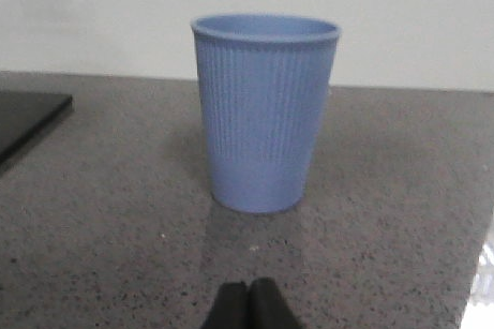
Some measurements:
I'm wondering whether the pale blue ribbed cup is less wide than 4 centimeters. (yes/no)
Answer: No.
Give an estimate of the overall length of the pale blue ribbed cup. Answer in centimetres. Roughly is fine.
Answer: Around 12 centimeters.
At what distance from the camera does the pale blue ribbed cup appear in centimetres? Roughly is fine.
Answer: Around 27 centimeters.
